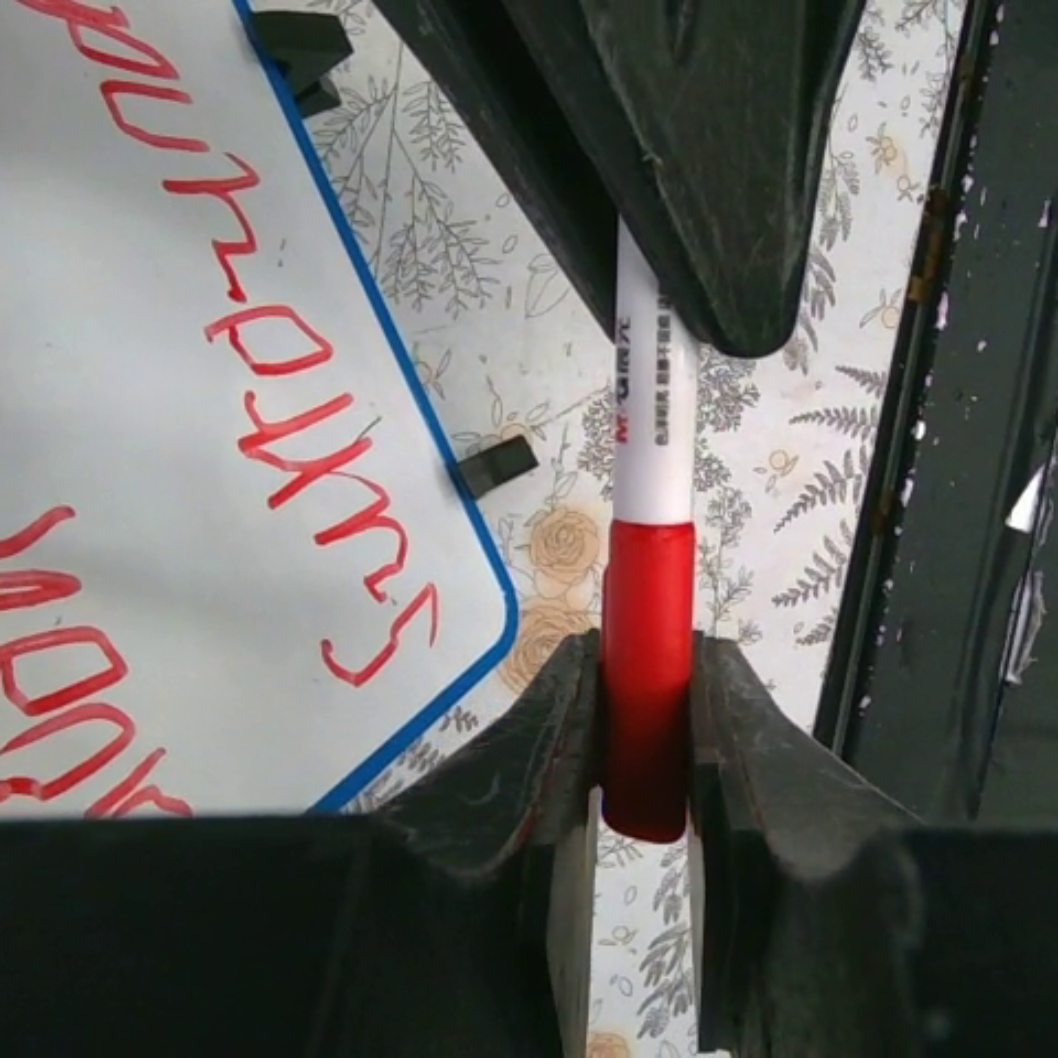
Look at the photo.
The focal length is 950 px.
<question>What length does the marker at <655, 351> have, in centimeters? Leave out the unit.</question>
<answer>6.9</answer>
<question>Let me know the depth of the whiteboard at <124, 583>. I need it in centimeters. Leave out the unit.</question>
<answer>21.9</answer>
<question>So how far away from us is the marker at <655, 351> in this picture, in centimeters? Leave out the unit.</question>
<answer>11.1</answer>
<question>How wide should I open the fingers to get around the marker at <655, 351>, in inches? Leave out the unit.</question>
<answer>0.4</answer>
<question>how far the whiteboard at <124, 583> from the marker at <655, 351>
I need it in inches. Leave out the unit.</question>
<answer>6.6</answer>
